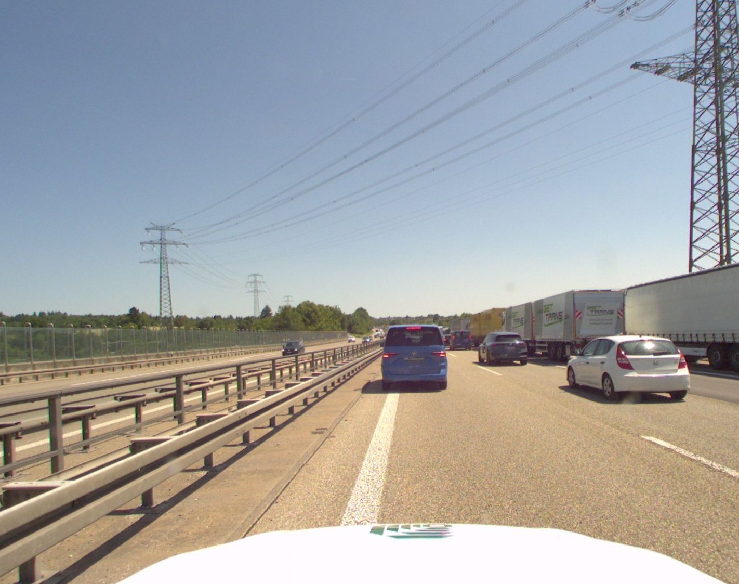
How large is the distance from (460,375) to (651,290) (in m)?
12.0

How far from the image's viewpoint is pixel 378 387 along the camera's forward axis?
50.5 feet

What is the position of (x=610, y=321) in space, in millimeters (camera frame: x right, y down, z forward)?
(11966, 1456, 23998)

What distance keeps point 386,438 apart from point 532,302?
2734cm

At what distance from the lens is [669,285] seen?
22536 mm

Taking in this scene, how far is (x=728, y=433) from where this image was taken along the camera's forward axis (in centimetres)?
696

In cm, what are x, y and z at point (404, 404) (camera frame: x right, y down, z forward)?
(83, 253, 1120)

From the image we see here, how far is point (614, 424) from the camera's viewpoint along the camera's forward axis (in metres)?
8.07

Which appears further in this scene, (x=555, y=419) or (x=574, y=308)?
(x=574, y=308)

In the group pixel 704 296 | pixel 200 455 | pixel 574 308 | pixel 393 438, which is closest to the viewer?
pixel 200 455

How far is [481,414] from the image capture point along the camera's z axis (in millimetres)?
9458

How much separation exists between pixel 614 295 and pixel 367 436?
67.5ft

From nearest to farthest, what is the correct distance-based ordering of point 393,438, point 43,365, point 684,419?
point 393,438
point 684,419
point 43,365

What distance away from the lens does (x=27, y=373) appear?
30.8 meters

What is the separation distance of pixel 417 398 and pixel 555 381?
5.94m

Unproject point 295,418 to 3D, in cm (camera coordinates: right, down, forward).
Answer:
(-129, 227, 906)

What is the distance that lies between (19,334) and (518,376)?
3069 cm

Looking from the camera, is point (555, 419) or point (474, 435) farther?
point (555, 419)

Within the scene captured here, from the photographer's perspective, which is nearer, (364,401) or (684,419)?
(684,419)

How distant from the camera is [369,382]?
1666cm

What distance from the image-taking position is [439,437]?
7353mm

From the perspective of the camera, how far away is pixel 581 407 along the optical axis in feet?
33.1

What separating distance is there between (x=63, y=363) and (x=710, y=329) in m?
38.4
